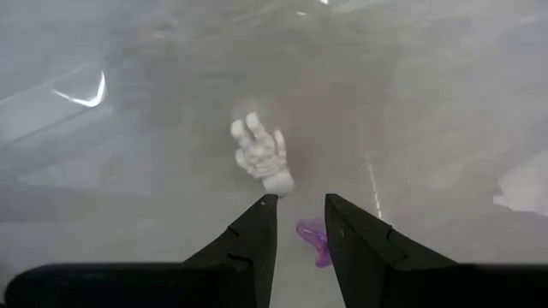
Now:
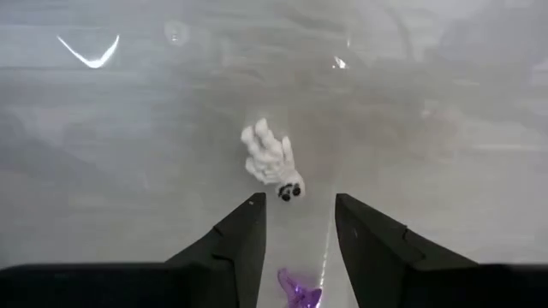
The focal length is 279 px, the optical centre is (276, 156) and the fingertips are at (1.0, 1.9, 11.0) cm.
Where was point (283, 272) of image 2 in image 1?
[302, 225]
